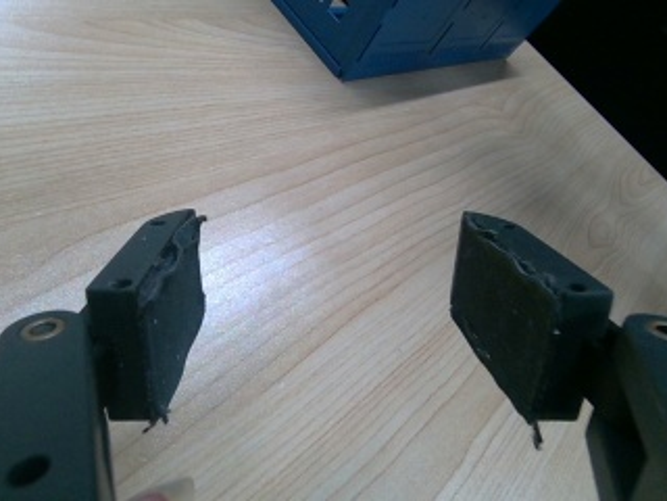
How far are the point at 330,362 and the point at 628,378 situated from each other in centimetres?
11.0

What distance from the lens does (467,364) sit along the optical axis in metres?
0.201

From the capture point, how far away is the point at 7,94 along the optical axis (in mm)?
157

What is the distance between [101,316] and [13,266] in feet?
0.277

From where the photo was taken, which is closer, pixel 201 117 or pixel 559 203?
pixel 201 117

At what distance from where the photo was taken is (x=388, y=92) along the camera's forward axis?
296 millimetres

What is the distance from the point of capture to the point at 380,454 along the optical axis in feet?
0.516

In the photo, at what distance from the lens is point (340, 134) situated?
0.805 ft

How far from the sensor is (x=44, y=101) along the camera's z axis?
0.163 m

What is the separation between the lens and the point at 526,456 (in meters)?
0.190

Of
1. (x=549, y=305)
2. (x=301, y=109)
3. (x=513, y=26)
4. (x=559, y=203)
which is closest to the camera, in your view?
(x=549, y=305)

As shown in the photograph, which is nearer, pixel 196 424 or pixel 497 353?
pixel 497 353

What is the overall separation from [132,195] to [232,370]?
0.244 ft

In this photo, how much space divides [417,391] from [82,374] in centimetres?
14.3

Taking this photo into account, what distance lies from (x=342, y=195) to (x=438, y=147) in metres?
0.101

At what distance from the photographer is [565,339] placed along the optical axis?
7.7cm

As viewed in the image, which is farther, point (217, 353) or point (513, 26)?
point (513, 26)

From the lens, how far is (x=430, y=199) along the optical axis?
255 millimetres

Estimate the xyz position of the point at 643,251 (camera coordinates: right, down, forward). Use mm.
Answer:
(230, 1, 354)

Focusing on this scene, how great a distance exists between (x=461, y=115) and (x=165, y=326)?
0.299 meters

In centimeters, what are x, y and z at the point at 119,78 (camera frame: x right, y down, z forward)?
(-9.3, -7.5, 18.8)

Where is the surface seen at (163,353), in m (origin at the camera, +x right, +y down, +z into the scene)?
(-0.031, 0.019, 0.079)

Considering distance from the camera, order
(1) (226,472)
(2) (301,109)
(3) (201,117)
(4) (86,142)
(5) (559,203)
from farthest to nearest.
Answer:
(5) (559,203) > (2) (301,109) > (3) (201,117) > (4) (86,142) > (1) (226,472)
